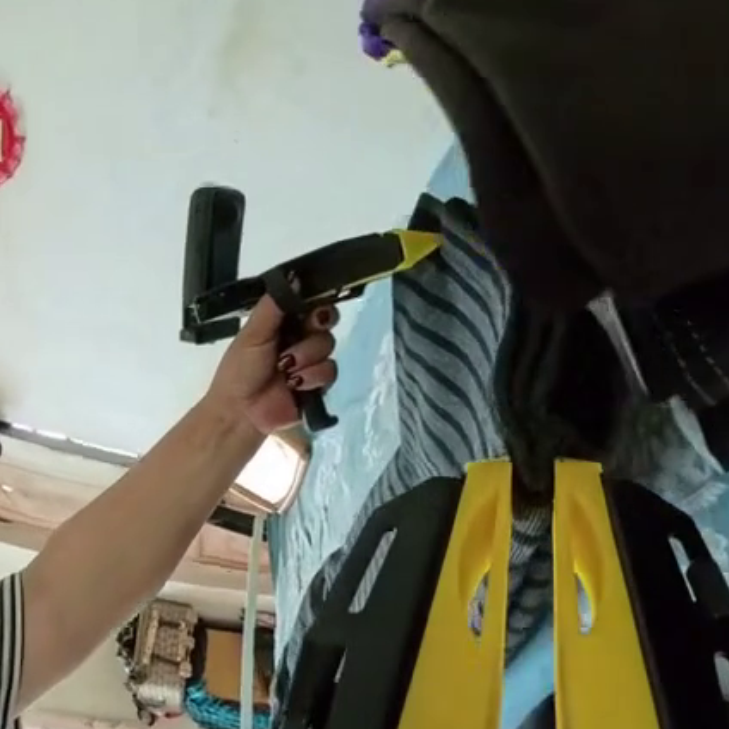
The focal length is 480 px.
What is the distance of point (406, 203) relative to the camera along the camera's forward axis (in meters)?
0.921

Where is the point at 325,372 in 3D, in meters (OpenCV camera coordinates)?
(-0.027, 0.005, 0.345)

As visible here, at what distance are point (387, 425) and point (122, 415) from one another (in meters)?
0.972

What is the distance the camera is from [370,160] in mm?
879

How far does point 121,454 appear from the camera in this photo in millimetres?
1416

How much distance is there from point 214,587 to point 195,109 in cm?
186.1

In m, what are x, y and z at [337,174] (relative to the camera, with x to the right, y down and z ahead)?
(-0.064, -0.351, 0.901)

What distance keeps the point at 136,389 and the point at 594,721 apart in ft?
4.477

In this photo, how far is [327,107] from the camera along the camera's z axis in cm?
82.6

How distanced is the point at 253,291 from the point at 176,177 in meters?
0.725

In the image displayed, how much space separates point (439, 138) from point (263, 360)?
0.667 meters

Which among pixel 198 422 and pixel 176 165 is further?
pixel 176 165

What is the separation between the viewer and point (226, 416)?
36.0 centimetres

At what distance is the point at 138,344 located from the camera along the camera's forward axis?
1169mm

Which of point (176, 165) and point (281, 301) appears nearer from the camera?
point (281, 301)

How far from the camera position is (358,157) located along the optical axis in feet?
2.877

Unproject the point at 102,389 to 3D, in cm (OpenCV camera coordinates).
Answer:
(-71.2, 3.3, 126.1)

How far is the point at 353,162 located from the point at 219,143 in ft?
0.823

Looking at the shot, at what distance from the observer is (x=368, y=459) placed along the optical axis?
0.709 metres

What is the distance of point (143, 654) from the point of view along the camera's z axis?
1.847 meters
